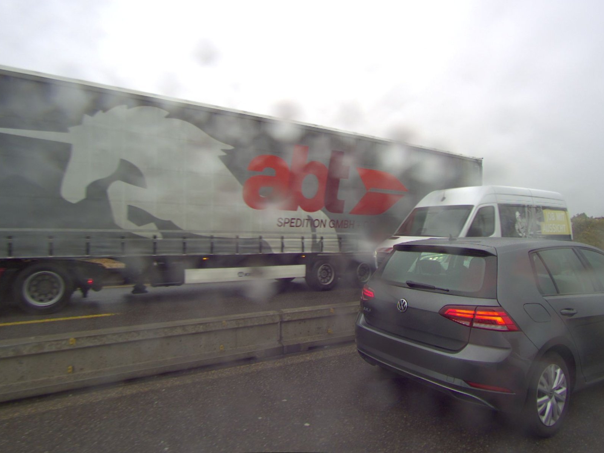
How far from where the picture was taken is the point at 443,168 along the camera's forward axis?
39.3 feet

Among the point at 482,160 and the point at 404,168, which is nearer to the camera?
the point at 404,168

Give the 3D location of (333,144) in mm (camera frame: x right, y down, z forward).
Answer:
(796, -2050, 9662)

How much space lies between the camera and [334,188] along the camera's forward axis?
9.84 meters

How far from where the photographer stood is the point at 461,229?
27.9 ft

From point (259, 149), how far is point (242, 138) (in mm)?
457

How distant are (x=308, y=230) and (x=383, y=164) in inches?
123

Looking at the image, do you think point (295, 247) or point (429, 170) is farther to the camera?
point (429, 170)

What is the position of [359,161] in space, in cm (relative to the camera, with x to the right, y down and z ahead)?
(156, -170, 1025)

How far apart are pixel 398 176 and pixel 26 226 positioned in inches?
357

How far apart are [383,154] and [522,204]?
3.64 m

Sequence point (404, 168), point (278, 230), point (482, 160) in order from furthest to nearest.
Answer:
point (482, 160)
point (404, 168)
point (278, 230)

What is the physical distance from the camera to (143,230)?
23.8ft

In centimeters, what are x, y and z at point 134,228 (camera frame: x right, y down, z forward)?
(-327, 3, 715)

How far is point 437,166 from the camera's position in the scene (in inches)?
471

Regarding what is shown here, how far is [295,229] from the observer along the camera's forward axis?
9149 mm

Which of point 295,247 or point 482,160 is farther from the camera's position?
point 482,160

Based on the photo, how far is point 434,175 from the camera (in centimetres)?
1183

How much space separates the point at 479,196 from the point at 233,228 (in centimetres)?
616

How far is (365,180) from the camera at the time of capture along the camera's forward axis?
1026 centimetres

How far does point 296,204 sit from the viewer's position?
9.30 metres

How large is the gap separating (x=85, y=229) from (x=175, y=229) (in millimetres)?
1626

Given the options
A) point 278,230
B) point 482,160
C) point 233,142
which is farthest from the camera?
point 482,160
